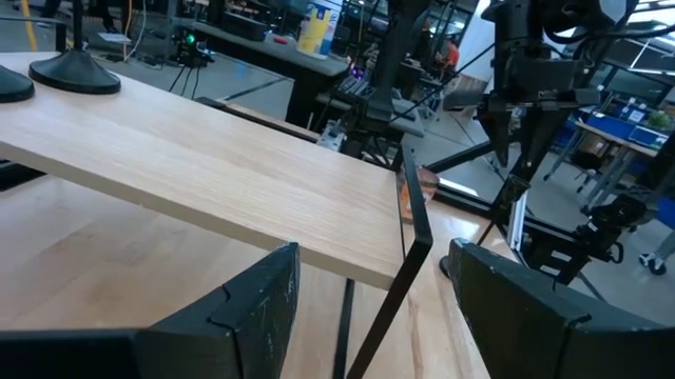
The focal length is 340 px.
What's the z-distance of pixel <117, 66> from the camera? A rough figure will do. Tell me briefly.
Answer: Estimated at 3203 millimeters.
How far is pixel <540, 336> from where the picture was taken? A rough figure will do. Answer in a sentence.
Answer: It's 64 millimeters away.
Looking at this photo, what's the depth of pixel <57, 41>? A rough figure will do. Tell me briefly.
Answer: Looks like 371 millimeters.
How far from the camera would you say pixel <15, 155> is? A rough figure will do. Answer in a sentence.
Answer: It's roughly 207 millimeters from the lens.
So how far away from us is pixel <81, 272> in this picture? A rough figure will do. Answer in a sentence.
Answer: I'd estimate 315 millimeters.
